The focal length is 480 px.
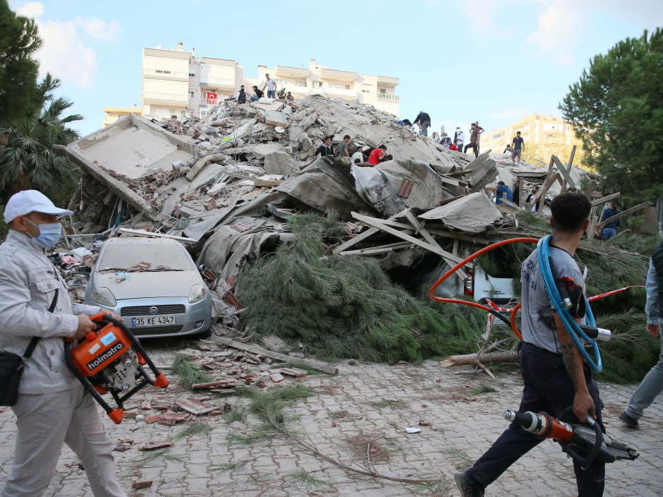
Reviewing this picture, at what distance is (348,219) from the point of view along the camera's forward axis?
955cm

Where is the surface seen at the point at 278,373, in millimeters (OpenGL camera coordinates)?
(-622, -1463, -5534)

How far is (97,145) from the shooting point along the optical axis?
49.7ft

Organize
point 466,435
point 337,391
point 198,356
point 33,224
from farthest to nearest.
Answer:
point 198,356, point 337,391, point 466,435, point 33,224

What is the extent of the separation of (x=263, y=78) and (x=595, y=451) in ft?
227

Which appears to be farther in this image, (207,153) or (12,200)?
(207,153)

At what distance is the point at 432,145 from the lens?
64.2ft

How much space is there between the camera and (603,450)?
2.39m

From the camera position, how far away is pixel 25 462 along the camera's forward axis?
7.27 feet

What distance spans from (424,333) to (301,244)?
2.18 m

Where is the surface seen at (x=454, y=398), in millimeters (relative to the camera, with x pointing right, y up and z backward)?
(1292, -1577, -5043)

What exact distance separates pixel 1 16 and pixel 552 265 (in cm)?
860

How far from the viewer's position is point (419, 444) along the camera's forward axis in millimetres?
3878

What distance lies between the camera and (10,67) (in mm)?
7865

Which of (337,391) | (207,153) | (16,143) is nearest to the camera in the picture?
(337,391)

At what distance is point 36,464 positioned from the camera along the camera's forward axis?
2233mm

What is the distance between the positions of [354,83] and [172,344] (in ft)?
241

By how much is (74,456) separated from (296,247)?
4.17m

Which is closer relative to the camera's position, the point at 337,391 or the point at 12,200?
the point at 12,200

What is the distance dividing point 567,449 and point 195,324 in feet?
17.2

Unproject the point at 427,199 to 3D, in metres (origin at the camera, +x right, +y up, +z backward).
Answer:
(1.82, 0.94, -9.10)

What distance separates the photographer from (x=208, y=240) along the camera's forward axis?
978cm

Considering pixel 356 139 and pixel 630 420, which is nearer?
pixel 630 420
